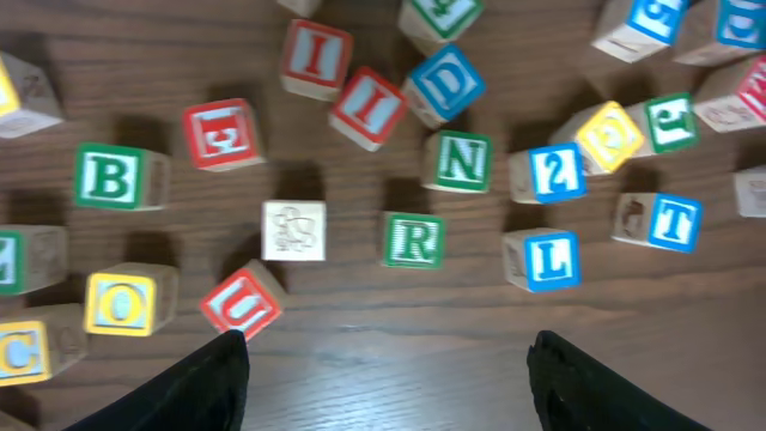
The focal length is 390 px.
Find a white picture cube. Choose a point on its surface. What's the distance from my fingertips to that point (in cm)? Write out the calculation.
Where the fingertips would meet: pixel (382, 353), depth ≈ 9.5 cm
White picture cube: pixel (295, 230), depth ≈ 19.6 cm
Ahead = object depth - fingertip depth = 19.6 - 9.5 = 10.1 cm
Right of the fingertips ≈ -4.5 cm
Down from the fingertips ≈ -2.6 cm
Distance = √(ahead² + right² + down²) = √(10.1² + (-4.5)² + (-2.6)²) = 11.4 cm
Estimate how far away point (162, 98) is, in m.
0.214
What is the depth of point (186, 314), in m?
0.221
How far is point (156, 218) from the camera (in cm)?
21.7
